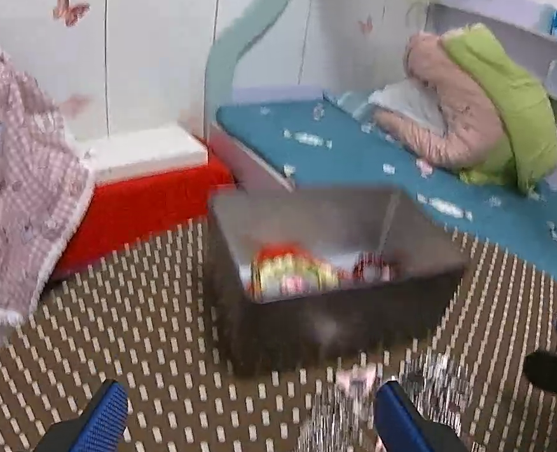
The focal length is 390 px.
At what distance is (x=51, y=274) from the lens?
1077mm

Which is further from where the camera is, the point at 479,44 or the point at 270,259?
the point at 479,44

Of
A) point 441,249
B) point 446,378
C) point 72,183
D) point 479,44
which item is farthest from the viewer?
point 479,44

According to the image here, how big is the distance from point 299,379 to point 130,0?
132.7 centimetres

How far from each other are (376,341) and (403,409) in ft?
0.454

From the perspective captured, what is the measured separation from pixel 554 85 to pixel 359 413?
168.2 centimetres

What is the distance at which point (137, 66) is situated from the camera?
1.243 metres

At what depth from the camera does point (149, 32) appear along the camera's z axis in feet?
3.919

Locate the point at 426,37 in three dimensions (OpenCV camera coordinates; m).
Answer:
(0.563, -0.733, 1.291)

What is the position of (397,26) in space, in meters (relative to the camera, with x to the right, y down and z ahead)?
(0.584, -0.992, 1.677)

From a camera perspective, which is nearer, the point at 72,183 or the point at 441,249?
the point at 441,249

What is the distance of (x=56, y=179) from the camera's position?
38.04 inches

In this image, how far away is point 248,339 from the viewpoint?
0.186 metres

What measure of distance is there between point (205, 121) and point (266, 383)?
1414 mm

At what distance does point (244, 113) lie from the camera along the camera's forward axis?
1448 mm

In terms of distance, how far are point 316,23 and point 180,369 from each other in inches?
63.09

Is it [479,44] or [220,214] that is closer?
[220,214]

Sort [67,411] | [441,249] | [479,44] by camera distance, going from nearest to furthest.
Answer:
[67,411]
[441,249]
[479,44]

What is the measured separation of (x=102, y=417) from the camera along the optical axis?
0.083m

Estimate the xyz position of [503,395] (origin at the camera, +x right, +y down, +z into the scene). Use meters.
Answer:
(0.154, 0.107, 0.213)

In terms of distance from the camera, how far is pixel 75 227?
101.2 centimetres

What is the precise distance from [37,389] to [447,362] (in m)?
0.255

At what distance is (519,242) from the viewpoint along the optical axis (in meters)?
0.965
